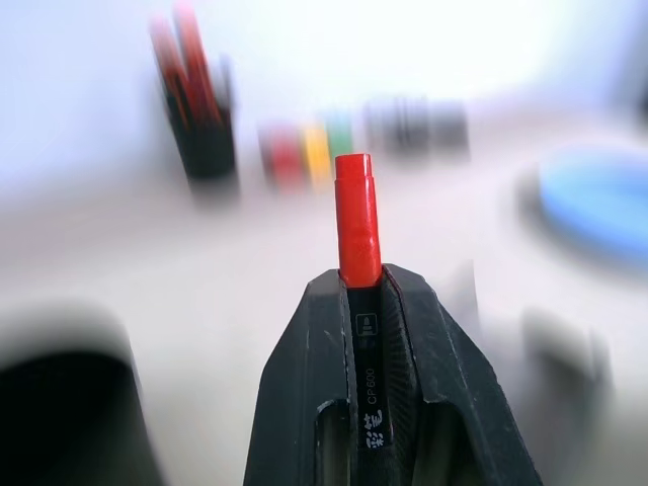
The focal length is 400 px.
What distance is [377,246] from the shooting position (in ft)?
0.316

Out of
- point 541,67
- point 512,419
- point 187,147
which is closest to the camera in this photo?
point 512,419

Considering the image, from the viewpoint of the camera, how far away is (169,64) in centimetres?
46.3

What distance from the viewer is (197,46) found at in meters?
0.436

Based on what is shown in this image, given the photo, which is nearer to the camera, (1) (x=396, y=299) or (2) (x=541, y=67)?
(1) (x=396, y=299)

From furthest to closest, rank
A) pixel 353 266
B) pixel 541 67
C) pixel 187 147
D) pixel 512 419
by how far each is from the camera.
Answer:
pixel 541 67 → pixel 187 147 → pixel 353 266 → pixel 512 419

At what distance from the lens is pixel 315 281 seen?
0.091 m

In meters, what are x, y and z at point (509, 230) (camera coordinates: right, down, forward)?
(0.203, -0.016, 0.438)

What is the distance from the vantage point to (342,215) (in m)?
0.099

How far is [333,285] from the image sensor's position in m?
0.088

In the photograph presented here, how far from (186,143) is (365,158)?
16.71 inches

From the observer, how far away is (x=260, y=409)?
0.201 ft

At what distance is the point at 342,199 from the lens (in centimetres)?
9.9

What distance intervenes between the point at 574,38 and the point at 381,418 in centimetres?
102.0

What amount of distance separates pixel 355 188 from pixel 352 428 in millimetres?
57

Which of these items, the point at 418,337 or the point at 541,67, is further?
the point at 541,67

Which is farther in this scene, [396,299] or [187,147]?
[187,147]

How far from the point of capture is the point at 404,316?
7.3 cm

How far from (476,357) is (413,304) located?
0.015 metres

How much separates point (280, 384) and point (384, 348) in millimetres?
27

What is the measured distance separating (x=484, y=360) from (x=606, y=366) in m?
0.289

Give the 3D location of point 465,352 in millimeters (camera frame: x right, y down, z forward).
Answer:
(23, 18, 66)

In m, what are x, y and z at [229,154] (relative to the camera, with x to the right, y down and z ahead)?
(-0.116, -0.111, 0.487)
